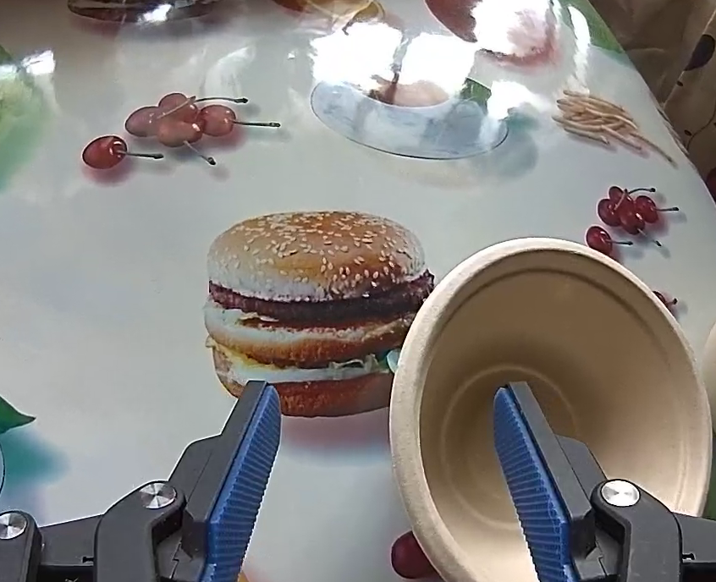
The nearer to the camera, of the spot at (x=368, y=13) and the spot at (x=273, y=343), is the spot at (x=273, y=343).
From the camera's viewpoint, the closer of the spot at (x=244, y=402) and the spot at (x=396, y=558) is the spot at (x=244, y=402).
As the crow flies, the spot at (x=244, y=402) to the spot at (x=690, y=500) is sixteen centimetres.
